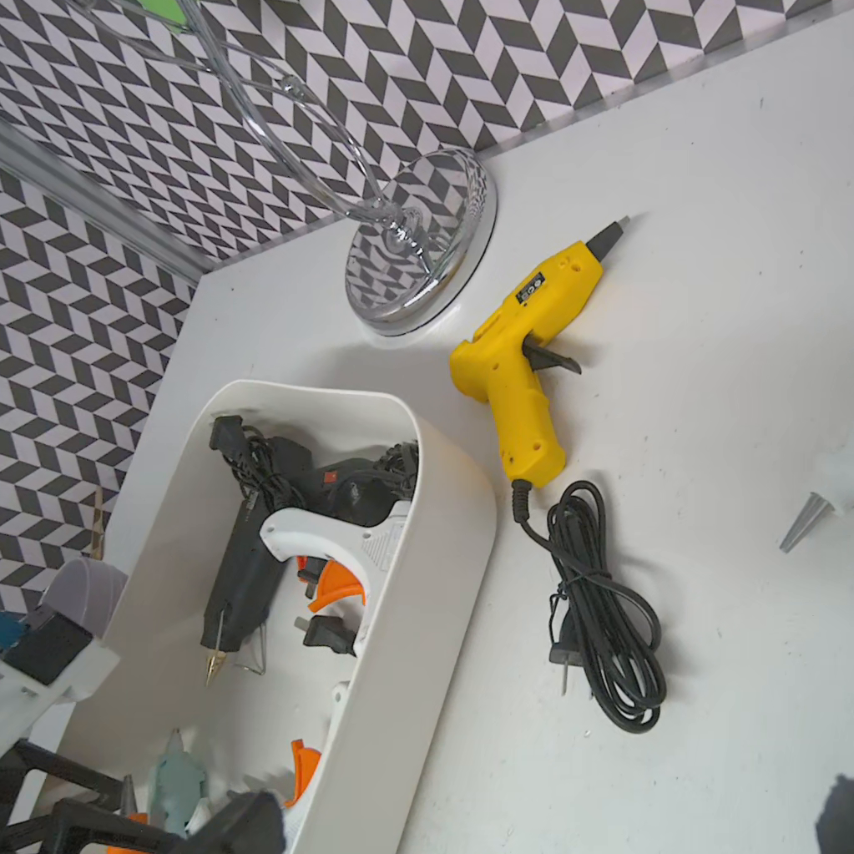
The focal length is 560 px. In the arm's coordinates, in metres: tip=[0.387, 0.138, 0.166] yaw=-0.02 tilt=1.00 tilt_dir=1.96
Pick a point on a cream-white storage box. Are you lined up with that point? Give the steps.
Cream-white storage box: pixel (433, 521)
Spot straight below the gripper: (724, 775)
Gap right in the picture ≈ -0.105 m
Gap up in the picture ≈ 0.099 m
Picture right, in the arm's axes = (cos(yaw), sin(yaw)) = (cos(-0.02), sin(-0.02)) = (1.000, -0.020)
Picture up, in the arm's axes = (-sin(yaw), cos(yaw)) = (0.020, 1.000)
Move = gap right × picture right + gap up × picture up = -0.105 × (1.000, -0.020) + 0.099 × (0.020, 1.000) = (-0.103, 0.101) m
Target = tip + move = (0.387, 0.138) + (-0.103, 0.101) = (0.284, 0.239) m
Distance to move = √((-0.103)² + 0.101²) = 0.144 m
Lined up (within 0.02 m)? 0.144 ≥ 0.02, so no
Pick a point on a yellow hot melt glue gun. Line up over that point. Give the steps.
Yellow hot melt glue gun: pixel (517, 379)
Spot straight below the gripper: (724, 775)
Gap right in the picture ≈ -0.077 m
Gap up in the picture ≈ 0.182 m
Picture right, in the arm's axes = (cos(yaw), sin(yaw)) = (cos(-0.02), sin(-0.02)) = (1.000, -0.020)
Picture up, in the arm's axes = (-sin(yaw), cos(yaw)) = (0.020, 1.000)
Move = gap right × picture right + gap up × picture up = -0.077 × (1.000, -0.020) + 0.182 × (0.020, 1.000) = (-0.073, 0.184) m
Target = tip + move = (0.387, 0.138) + (-0.073, 0.184) = (0.314, 0.322) m
Distance to move = √((-0.073)² + 0.184²) = 0.198 m
Lined up before moving (within 0.02 m)? 0.198 ≥ 0.02, so no
